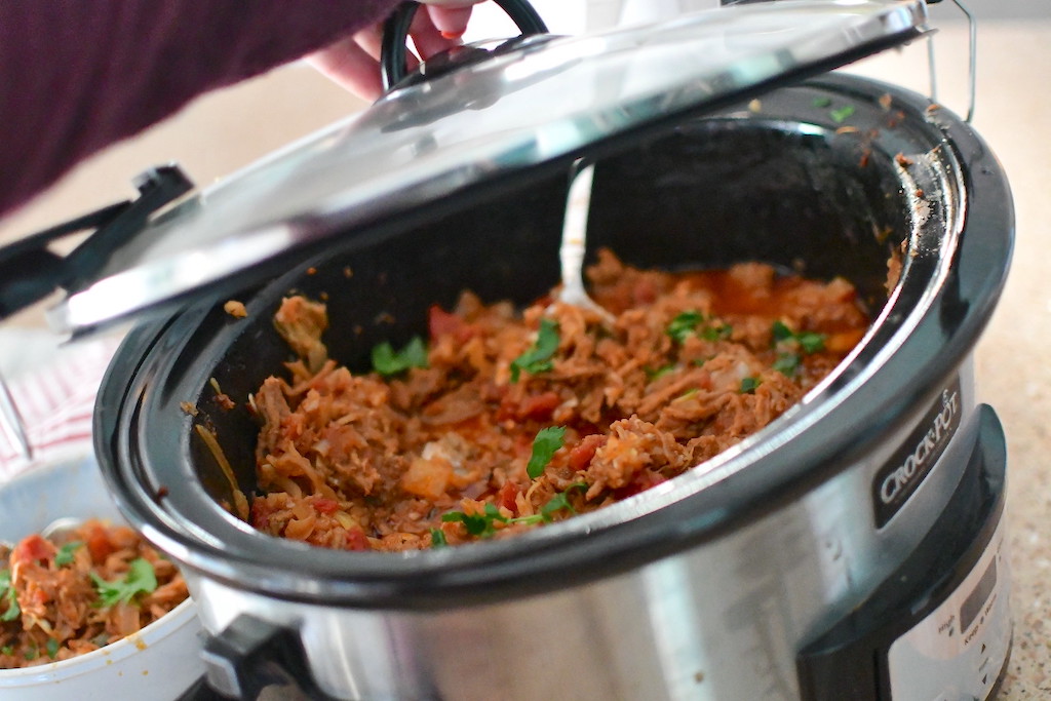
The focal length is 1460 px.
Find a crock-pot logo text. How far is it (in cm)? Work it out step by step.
Location: (917, 455)
Edge pixels: (876, 520), (959, 380)
Size in the image = √((959 − 876)² + (520 − 380)²) = 163 px
Actual size ≈ 6.0 cm
Depth = focal length × actual size / size in the image = 1460 × 6.0 / 163 = 53.7 cm
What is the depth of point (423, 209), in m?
0.479
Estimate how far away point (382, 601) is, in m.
0.491
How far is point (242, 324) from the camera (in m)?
0.669
